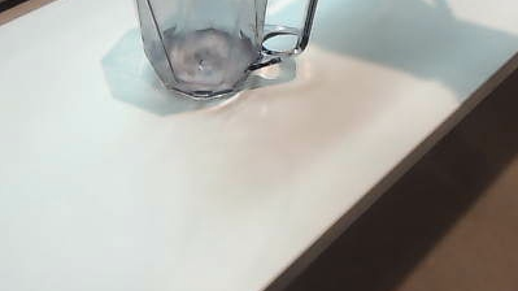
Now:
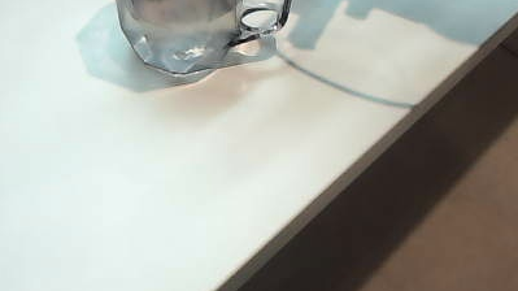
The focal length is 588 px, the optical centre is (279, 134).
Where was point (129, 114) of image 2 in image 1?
[152, 137]
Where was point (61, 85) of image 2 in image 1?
[87, 108]
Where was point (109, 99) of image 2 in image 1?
[133, 122]
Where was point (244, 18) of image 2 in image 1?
[265, 42]
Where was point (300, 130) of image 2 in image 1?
[321, 152]
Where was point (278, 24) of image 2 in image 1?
[298, 47]
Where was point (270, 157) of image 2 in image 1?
[292, 180]
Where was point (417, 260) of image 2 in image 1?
[436, 280]
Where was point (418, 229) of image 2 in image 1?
[437, 248]
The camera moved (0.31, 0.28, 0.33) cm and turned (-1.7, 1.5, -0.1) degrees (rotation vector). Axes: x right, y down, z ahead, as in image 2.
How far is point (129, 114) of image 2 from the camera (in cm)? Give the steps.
Match in image 1: (152, 137)
Lens distortion: small
With the camera's turn undone = (152, 137) rotated by (1.7, -1.5, 0.1) degrees = (136, 119)
Shift in x = 136 - 129 = 7 px, too small to triangulate
Depth ≈ 33.2 cm
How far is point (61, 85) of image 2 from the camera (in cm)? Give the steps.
Match in image 1: (87, 108)
Lens distortion: small
With the camera's turn undone = (87, 108) rotated by (1.7, -1.5, 0.1) degrees = (70, 90)
Shift in x = 70 - 61 = 9 px, too small to triangulate
Depth ≈ 34.1 cm
